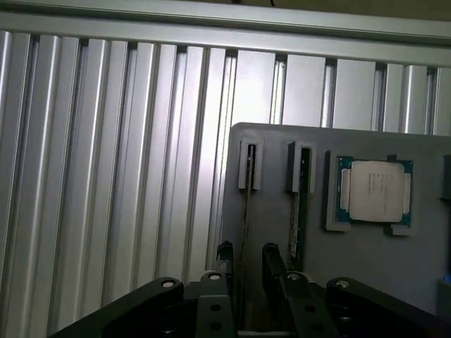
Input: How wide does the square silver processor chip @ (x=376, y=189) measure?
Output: 3.8 centimetres
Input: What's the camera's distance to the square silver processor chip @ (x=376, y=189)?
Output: 19.2 centimetres
